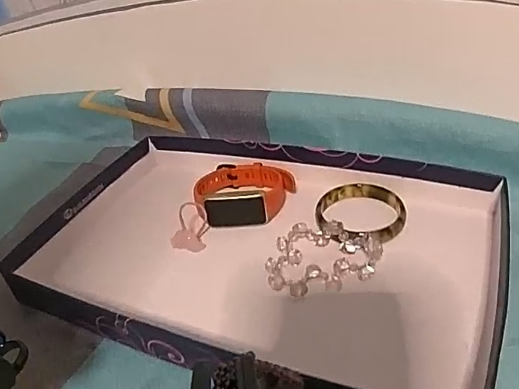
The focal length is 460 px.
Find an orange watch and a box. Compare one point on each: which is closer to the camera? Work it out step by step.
Orange watch: pixel (234, 194), depth ~ 30.4 cm
Box: pixel (396, 351), depth ~ 21.8 cm
Compare the depths: 21.8 < 30.4
Answer: box
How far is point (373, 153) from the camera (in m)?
0.36
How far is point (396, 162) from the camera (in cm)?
29.8
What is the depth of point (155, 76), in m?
0.46
